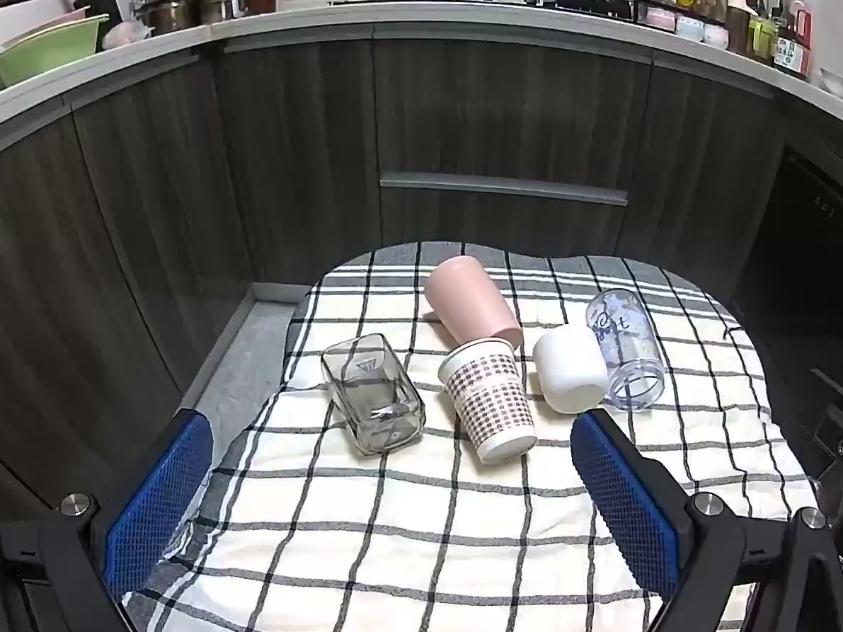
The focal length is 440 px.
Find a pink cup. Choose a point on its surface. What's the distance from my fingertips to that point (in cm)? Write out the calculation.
Where the fingertips would meet: pixel (391, 402), depth ≈ 13.1 cm
Pink cup: pixel (461, 292), depth ≈ 44.7 cm
Forward = object depth - fingertip depth = 44.7 - 13.1 = 31.6 cm
Right of the fingertips ≈ 7.2 cm
Down from the fingertips ≈ -3.1 cm
Total distance = √(forward² + right² + down²) = √(31.6² + 7.2² + (-3.1)²) = 32.6 cm
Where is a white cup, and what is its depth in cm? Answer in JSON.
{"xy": [571, 366], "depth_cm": 36.6}
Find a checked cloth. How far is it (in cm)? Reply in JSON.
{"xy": [331, 587], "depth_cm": 26.4}
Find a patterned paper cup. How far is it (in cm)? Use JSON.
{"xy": [480, 378], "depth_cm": 35.5}
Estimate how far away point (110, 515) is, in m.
0.059
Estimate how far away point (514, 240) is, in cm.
103.3
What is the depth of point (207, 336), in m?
1.001
